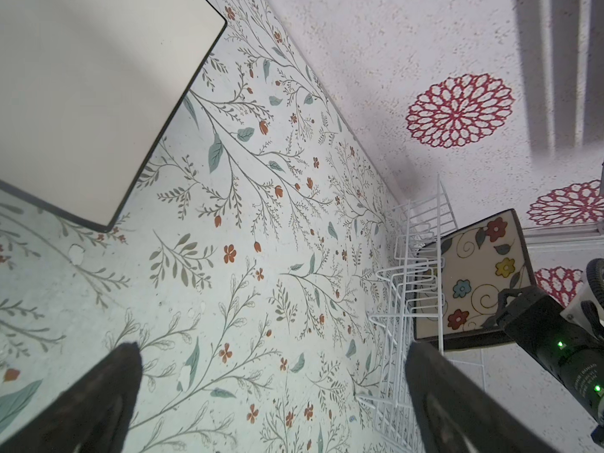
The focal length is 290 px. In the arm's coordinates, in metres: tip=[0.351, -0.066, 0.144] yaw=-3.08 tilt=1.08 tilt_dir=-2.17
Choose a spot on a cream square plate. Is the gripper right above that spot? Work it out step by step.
Cream square plate: at (43, 74)
Going straight down, the gripper lands at: (101, 328)
Gap right in the picture: about -0.060 m
Gap up in the picture: about 0.138 m
Picture right, in the arm's axes = (cos(yaw), sin(yaw)) = (cos(-3.08), sin(-3.08)) = (-0.998, -0.062)
Picture up, in the arm's axes = (-sin(yaw), cos(yaw)) = (0.062, -0.998)
Move = gap right * picture right + gap up * picture up = -0.060 * (-0.998, -0.062) + 0.138 * (0.062, -0.998) = (0.068, -0.134) m
Goal = tip + move = (0.351, -0.066) + (0.068, -0.134) = (0.419, -0.200) m
Distance to move = sqrt(0.068^2 + (-0.134)^2) = 0.150 m
Lined up (within 0.02 m)? 0.150 >= 0.02, so no
